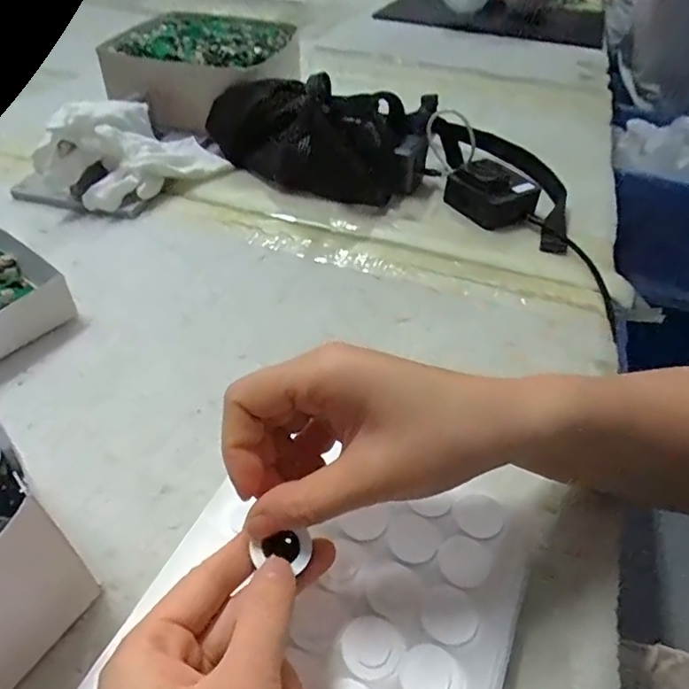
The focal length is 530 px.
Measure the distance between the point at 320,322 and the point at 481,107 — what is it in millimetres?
603

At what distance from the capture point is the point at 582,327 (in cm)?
45.8

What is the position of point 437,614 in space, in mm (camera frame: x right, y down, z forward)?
(46, 132, 261)

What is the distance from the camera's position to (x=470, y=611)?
26.3 centimetres

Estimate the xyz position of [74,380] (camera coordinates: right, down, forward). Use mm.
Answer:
(-198, 26, 392)

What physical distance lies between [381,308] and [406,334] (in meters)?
0.038

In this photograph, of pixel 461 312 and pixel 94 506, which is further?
pixel 461 312

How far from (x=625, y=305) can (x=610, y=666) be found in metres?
0.326

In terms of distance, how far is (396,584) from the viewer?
0.270m

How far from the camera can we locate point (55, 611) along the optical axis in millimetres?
245

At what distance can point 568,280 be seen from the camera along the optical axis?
0.500m

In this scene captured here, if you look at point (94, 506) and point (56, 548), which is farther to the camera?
point (94, 506)

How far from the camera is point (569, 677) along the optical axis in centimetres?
26.9

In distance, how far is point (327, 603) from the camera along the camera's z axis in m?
0.262

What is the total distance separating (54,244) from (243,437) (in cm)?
38.9

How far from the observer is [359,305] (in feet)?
1.544

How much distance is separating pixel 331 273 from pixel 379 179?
6.26 inches

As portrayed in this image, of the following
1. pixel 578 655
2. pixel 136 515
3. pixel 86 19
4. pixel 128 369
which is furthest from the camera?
pixel 86 19

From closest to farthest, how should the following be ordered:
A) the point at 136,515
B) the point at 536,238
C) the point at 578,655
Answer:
the point at 578,655 < the point at 136,515 < the point at 536,238

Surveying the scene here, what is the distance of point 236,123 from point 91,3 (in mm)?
891

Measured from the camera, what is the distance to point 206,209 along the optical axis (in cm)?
57.0

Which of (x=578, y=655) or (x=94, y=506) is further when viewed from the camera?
(x=94, y=506)

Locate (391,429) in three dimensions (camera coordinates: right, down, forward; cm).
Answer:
(1.9, 3.4, 21.4)
